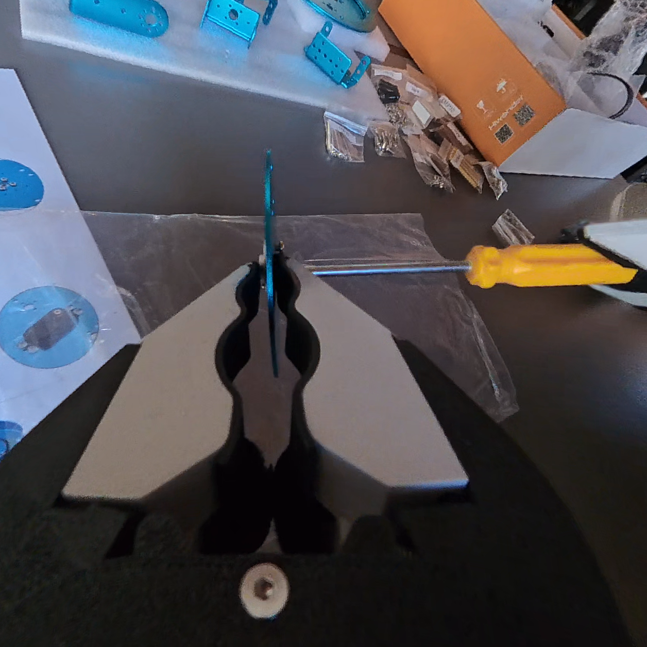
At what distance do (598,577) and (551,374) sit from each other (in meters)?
0.323

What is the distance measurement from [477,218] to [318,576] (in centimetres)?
40.8

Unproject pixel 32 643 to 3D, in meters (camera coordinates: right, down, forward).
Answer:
(-0.032, 0.035, 0.044)

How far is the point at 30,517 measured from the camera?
5.7 centimetres

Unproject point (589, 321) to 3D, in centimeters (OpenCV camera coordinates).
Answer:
(24.5, -0.4, 42.6)

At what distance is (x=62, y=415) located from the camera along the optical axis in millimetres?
72

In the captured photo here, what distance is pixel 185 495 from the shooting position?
0.065m

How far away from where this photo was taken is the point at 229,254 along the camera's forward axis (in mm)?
239

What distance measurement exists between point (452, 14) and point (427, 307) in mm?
377

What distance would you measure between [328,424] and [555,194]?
0.563 m

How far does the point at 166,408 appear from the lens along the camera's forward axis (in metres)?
0.076

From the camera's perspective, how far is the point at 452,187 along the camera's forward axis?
40.1 cm

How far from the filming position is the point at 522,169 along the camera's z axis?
0.503 m

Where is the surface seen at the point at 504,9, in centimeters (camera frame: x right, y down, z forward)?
(26.3, -46.9, 63.0)

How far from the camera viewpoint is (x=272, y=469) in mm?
198

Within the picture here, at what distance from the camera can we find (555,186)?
0.550m

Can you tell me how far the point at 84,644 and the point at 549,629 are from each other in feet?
0.175
